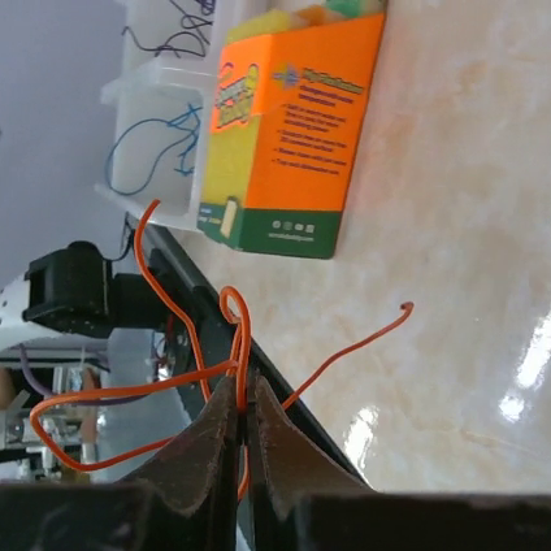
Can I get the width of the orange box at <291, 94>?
9.1 centimetres.
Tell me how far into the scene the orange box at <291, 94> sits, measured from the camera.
26.7 centimetres.
